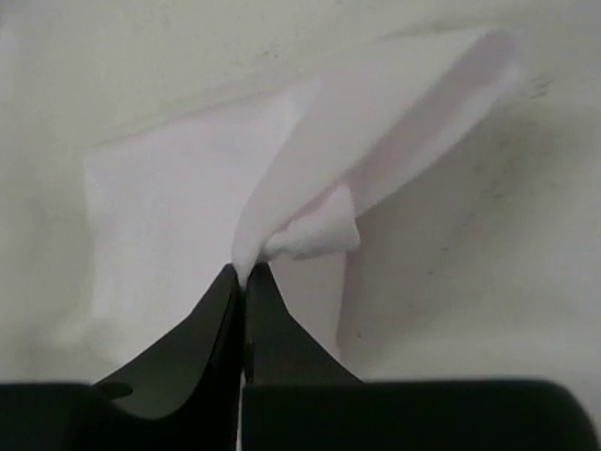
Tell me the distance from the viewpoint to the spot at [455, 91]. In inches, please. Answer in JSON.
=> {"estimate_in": 7.8}
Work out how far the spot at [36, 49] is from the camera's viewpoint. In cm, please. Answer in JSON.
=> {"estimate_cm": 52.2}
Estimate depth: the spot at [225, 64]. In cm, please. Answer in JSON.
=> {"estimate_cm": 33.1}
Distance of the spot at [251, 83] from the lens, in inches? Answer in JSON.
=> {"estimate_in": 12.4}
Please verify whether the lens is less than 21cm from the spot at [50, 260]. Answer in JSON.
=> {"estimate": false}
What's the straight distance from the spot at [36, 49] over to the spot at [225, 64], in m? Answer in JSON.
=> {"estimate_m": 0.284}
